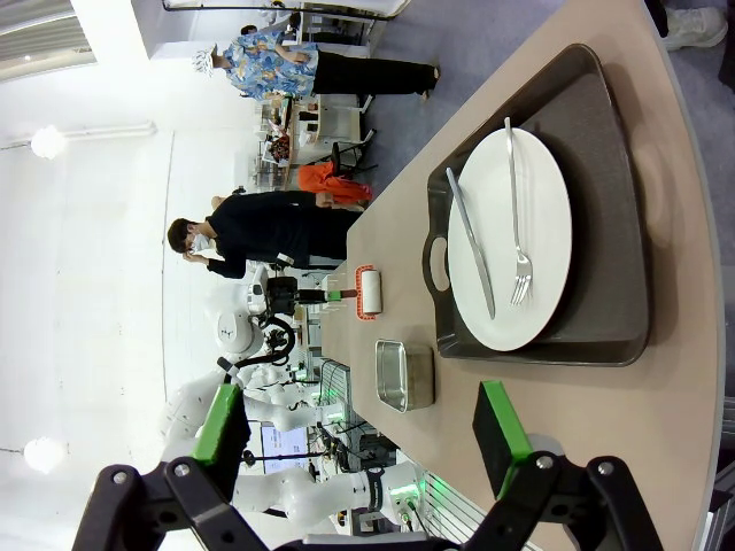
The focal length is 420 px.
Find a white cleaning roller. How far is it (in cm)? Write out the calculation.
Pixel: (371, 276)
Edges: (370, 270), (372, 313)
Size in pixels = sqrt((372 - 370)^2 + (313 - 270)^2) = 43 px
Actual size: about 10.5 cm
Distance = focal length * actual size / size in pixels = 420 * 10.5 / 43 = 102.6 cm
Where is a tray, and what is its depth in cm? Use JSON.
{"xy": [598, 326], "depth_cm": 34.3}
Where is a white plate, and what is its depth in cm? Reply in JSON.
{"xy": [544, 215], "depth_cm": 39.7}
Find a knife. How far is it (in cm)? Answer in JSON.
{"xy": [480, 264], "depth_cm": 51.9}
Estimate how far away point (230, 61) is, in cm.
222.0
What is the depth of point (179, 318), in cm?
410.2
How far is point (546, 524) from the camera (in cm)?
39.1
